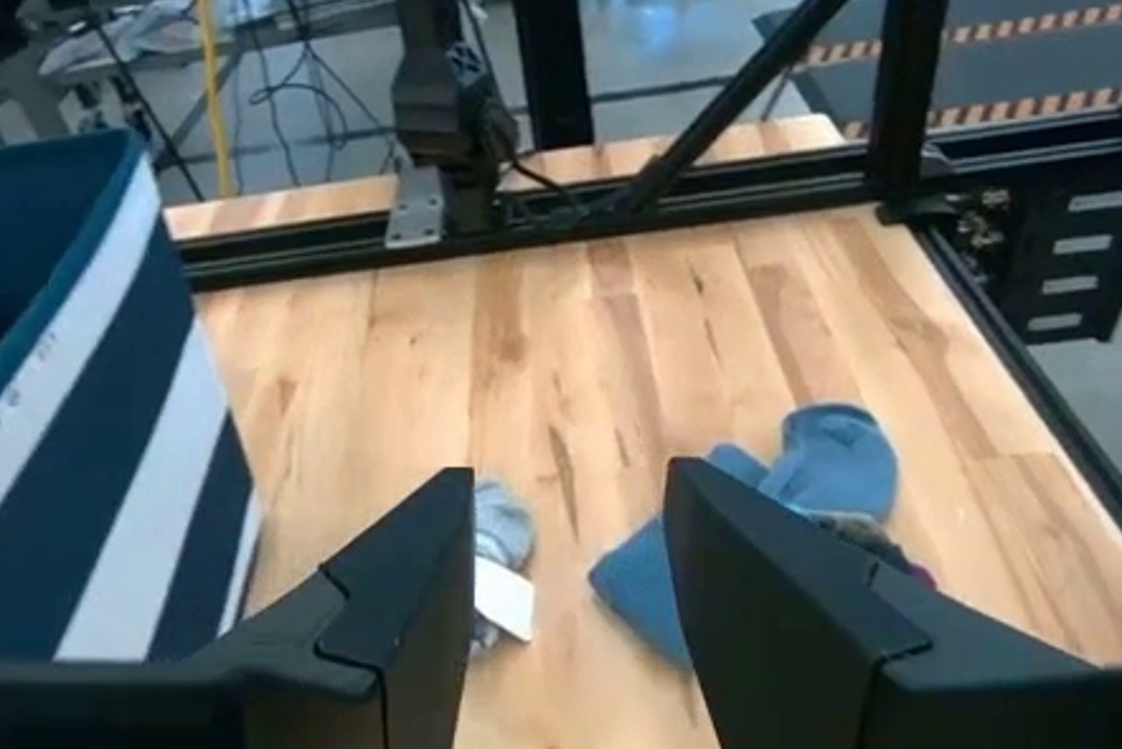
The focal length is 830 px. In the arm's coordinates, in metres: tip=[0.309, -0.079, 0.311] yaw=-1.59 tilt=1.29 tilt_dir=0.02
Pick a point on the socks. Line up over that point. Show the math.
Socks: pixel (498, 524)
Going straight down, the gripper lands: below the image
Gap right in the image ~ -0.053 m
Gap up in the image ~ 0.259 m
Image right, in the arm's axes = (cos(yaw), sin(yaw)) = (cos(-1.59), sin(-1.59)) = (-0.019, -1.000)
Image up, in the arm's axes = (-sin(yaw), cos(yaw)) = (1.000, -0.019)
Move = gap right * image right + gap up * image up = -0.053 * (-0.019, -1.000) + 0.259 * (1.000, -0.019) = (0.260, 0.048) m
New position = tip + move = (0.309, -0.079) + (0.260, 0.048) = (0.569, -0.031) m
Distance to move = sqrt(0.260**2 + 0.048**2) = 0.264 m
Lined up before moving (within 0.02 m)? 0.264 >= 0.02, so no
